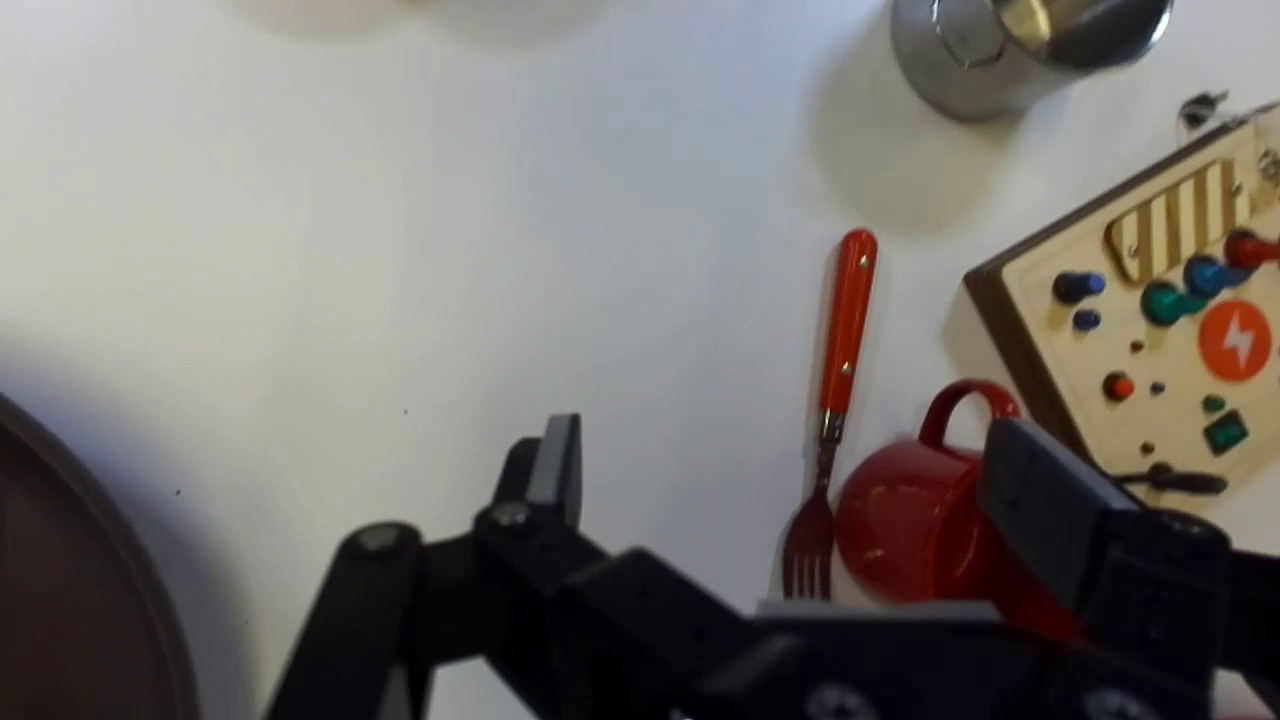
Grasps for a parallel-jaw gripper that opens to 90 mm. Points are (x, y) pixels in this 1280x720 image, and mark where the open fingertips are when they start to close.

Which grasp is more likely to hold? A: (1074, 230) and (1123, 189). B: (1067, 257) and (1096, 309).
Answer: B

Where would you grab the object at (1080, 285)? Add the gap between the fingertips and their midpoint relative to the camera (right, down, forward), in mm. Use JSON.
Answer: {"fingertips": [[1039, 329], [1114, 244]], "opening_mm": 57, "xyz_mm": [201, -35, 337]}

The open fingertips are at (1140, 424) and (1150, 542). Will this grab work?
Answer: No

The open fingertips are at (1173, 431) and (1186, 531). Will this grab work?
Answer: Yes

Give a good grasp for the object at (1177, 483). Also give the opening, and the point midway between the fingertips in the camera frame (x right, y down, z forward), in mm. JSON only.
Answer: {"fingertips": [[1172, 448], [1176, 514]], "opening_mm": 31, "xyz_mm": [249, 56, 343]}

